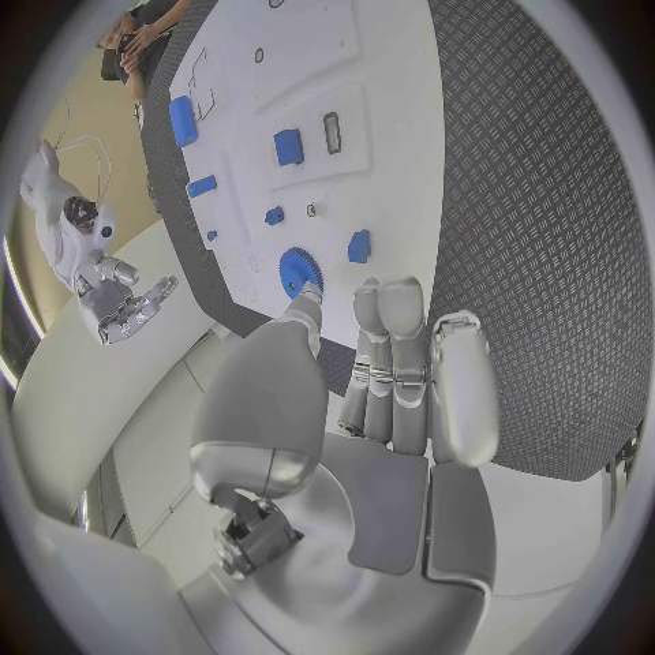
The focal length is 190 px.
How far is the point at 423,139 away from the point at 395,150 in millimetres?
20

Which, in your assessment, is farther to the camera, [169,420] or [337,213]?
[169,420]

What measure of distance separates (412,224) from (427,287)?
4.3 centimetres

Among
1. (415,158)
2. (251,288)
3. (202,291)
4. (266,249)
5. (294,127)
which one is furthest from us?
(202,291)

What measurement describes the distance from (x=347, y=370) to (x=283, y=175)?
216 millimetres

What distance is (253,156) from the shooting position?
0.500 ft

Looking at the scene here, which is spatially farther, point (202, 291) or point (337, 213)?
point (202, 291)

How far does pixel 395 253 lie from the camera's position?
139mm

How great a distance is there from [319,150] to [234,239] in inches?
7.10

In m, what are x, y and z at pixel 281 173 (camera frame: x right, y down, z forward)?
(-0.045, -0.118, 0.147)

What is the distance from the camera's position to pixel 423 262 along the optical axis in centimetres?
12.9

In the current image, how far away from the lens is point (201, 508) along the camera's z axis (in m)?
0.622

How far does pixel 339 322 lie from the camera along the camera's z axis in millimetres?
223

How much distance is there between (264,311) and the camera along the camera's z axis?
32.6 centimetres

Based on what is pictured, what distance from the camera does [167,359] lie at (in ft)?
3.791

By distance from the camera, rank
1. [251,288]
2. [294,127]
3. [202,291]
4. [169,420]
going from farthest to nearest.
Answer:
[169,420] > [202,291] > [251,288] > [294,127]

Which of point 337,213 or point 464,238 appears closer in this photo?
point 464,238

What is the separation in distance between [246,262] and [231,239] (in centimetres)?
4.0

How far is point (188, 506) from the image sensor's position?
2.014 feet

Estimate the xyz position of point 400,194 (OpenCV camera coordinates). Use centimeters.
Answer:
(5.0, -7.7, 11.2)

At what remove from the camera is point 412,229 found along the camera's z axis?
0.121m

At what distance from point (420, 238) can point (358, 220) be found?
52 millimetres

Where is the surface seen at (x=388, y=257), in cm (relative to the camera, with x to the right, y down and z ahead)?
(4.8, -4.9, 14.5)
